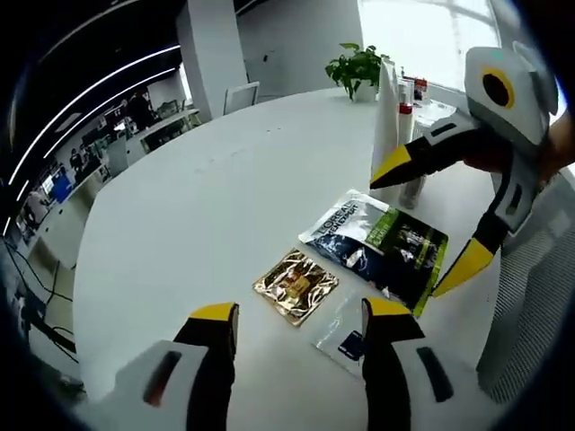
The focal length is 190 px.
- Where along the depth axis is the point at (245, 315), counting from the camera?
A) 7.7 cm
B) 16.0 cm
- B) 16.0 cm
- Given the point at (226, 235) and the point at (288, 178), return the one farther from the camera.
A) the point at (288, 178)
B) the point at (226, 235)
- A) the point at (288, 178)
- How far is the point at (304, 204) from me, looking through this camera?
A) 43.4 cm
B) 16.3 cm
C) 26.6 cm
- C) 26.6 cm
